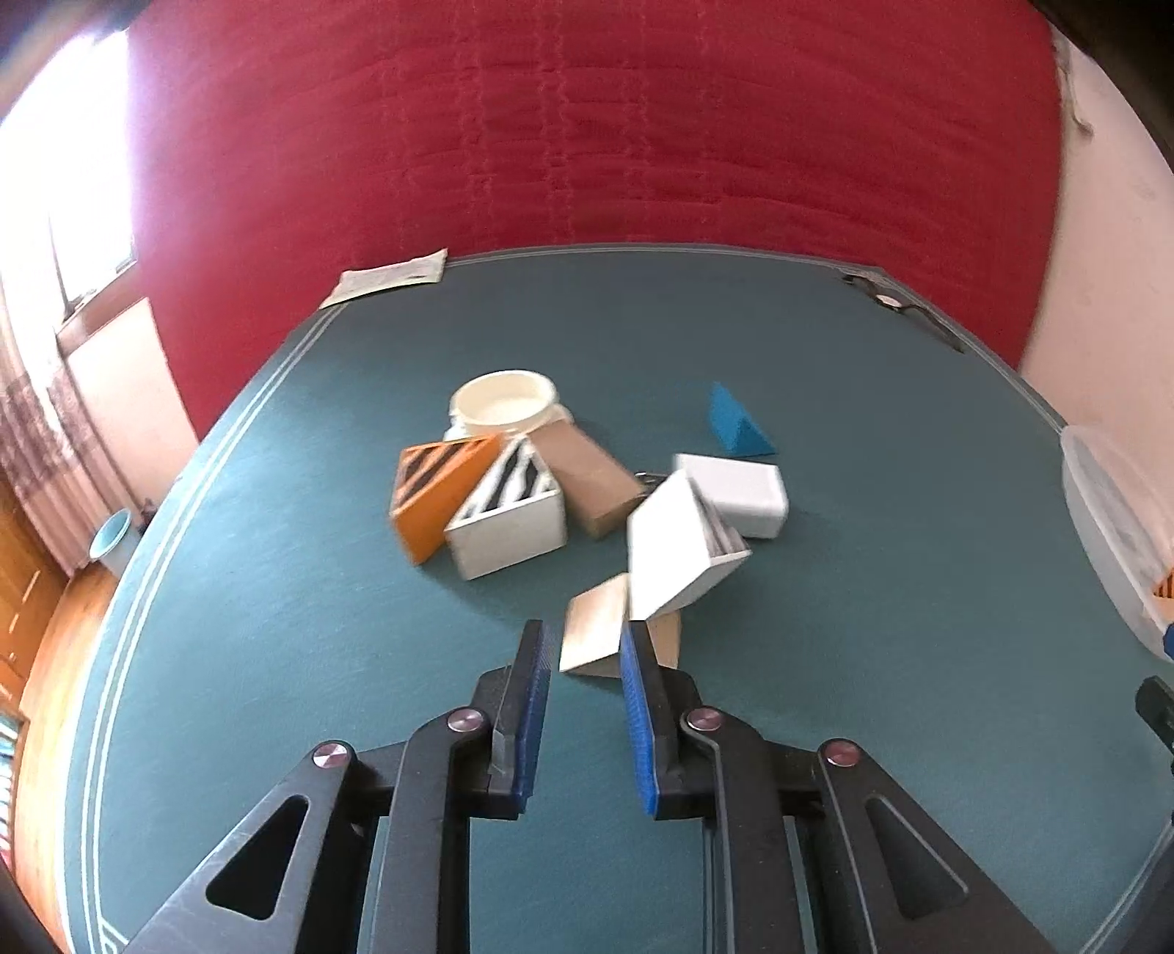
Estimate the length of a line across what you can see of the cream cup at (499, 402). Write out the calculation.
True size ≈ 5.5 cm
Edge pixels: (449, 404), (559, 401)
Size in the image = √((559 − 449)² + (404 − 401)²) = 110 px
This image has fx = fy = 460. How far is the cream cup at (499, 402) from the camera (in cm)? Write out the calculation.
Depth = focal length × true size / size in the image = 460 × 5.5 / 110 = 23.0 cm
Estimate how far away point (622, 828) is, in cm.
11.0
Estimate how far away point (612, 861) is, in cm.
10.3
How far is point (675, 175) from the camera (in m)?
0.454
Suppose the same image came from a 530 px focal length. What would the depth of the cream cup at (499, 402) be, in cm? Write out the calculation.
Depth = focal length × true size / size in the image = 530 × 5.5 / 110 = 26.5 cm
